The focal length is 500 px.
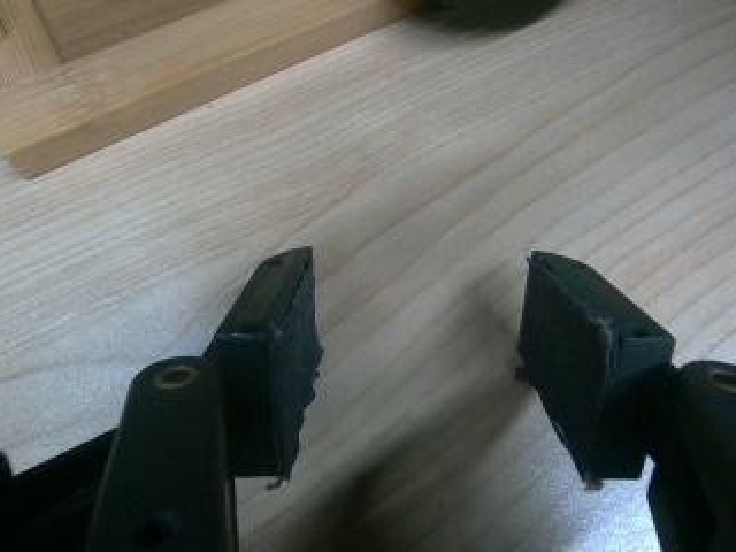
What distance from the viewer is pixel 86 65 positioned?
12.7 centimetres

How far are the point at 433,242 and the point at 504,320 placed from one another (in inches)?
0.97

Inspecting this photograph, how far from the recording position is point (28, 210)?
123 millimetres

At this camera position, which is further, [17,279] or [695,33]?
[695,33]

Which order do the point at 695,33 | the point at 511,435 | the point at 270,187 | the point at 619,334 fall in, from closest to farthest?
the point at 619,334 → the point at 511,435 → the point at 270,187 → the point at 695,33

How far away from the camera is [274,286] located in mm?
83

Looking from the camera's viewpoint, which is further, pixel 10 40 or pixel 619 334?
pixel 10 40

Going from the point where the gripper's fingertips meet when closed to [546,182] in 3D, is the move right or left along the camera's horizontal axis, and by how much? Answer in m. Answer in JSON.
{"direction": "right", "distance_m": 0.034}

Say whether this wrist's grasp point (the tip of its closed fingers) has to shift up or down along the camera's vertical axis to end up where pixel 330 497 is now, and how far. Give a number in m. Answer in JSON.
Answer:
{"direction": "down", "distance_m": 0.036}

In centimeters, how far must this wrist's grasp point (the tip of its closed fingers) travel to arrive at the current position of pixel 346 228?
2.6

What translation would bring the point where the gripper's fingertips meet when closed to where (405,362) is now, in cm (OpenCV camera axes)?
(-0.3, 1.1, -0.6)

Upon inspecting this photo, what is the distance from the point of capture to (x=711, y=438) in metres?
0.057

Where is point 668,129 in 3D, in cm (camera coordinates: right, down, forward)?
(8.1, -3.9, 13.2)

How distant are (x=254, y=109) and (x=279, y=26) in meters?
0.023

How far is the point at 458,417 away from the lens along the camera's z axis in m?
0.103

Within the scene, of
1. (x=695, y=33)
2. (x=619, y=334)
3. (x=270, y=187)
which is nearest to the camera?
(x=619, y=334)

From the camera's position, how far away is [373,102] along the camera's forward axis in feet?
0.446

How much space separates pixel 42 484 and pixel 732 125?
17.0 centimetres

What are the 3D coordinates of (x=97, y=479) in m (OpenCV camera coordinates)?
(-0.035, 0.027, 0.066)

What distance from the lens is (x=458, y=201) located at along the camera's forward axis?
124mm

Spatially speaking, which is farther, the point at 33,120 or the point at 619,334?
the point at 33,120

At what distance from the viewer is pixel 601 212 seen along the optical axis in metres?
0.122

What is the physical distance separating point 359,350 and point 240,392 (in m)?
0.041

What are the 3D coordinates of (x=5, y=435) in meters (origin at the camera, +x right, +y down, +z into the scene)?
(-0.074, 0.033, 0.102)

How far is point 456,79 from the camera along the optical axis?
13.9 centimetres

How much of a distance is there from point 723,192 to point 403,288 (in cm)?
8.6

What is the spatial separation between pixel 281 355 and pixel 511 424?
0.055 metres
